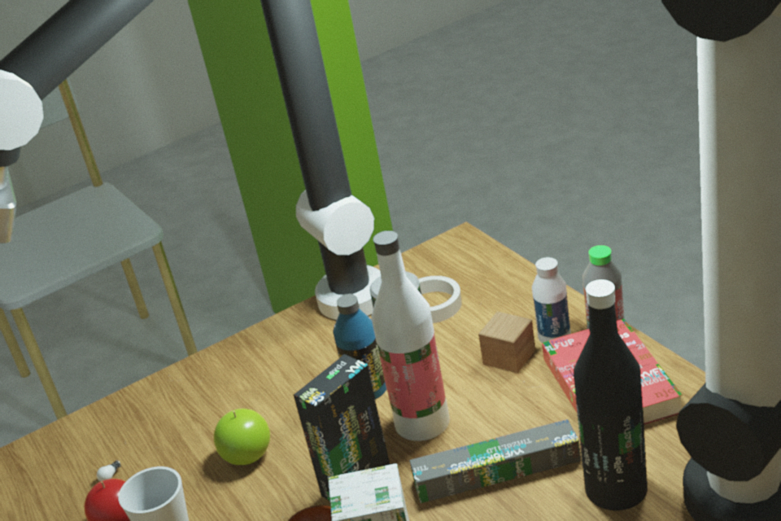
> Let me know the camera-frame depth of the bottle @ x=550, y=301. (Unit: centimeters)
158 cm
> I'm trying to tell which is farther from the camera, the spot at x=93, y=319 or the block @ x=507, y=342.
The spot at x=93, y=319
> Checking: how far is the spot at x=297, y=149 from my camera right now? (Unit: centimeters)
164 cm
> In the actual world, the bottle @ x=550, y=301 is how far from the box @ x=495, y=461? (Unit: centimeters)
28 cm
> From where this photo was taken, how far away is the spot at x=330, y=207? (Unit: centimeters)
167 cm
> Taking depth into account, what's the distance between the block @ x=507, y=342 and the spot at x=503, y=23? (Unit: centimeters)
349 cm
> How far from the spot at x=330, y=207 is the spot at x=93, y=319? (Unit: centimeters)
194 cm
